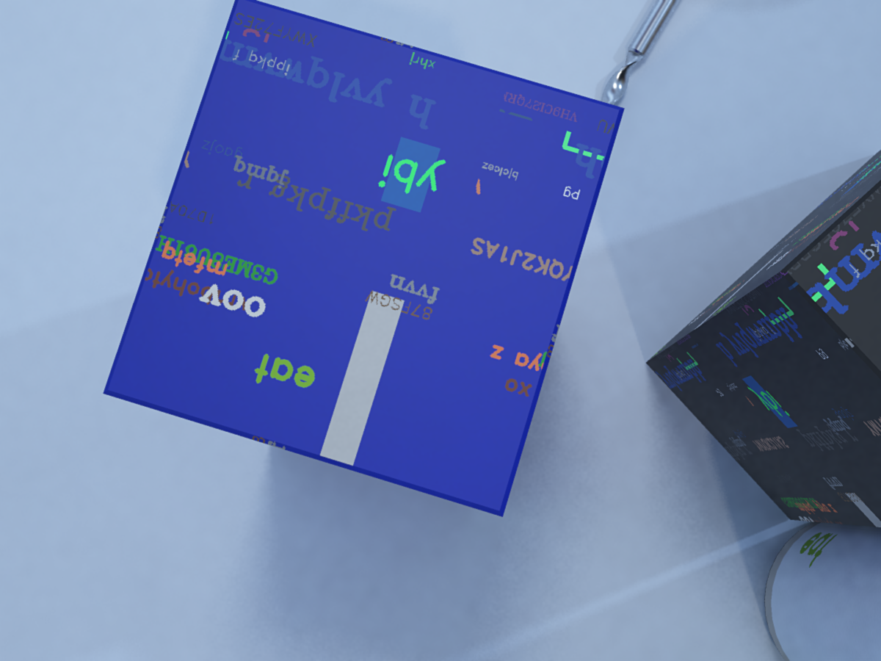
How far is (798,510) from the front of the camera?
1.256 ft

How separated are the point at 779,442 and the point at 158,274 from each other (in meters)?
0.184

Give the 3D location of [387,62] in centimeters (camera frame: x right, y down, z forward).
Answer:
(-0.9, -4.4, 22.0)

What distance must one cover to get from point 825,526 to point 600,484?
6.6 cm

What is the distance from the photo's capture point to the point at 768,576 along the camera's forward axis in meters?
0.399

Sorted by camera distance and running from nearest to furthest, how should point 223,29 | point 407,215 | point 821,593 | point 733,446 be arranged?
point 407,215, point 821,593, point 733,446, point 223,29

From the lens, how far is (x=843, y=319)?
9.41 inches

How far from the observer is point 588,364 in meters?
0.411

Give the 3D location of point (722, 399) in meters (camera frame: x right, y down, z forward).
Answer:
(0.075, 0.018, 0.358)

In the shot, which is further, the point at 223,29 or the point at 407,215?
the point at 223,29

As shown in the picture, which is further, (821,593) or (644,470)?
(644,470)

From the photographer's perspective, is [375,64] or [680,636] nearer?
[375,64]

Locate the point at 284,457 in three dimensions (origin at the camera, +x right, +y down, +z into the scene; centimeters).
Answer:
(-4.7, 3.8, 40.8)

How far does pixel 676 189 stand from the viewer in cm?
41.7

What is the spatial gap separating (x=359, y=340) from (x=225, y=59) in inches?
2.02

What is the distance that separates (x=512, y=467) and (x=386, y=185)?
0.162ft

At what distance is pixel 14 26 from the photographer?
425mm

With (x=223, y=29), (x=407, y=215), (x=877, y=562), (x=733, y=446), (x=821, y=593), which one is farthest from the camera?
(x=223, y=29)

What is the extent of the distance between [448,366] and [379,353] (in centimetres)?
1.1

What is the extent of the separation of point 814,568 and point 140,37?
25.7cm

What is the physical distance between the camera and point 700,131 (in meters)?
0.419

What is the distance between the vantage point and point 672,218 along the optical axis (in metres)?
0.416

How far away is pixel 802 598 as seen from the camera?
1.166 feet
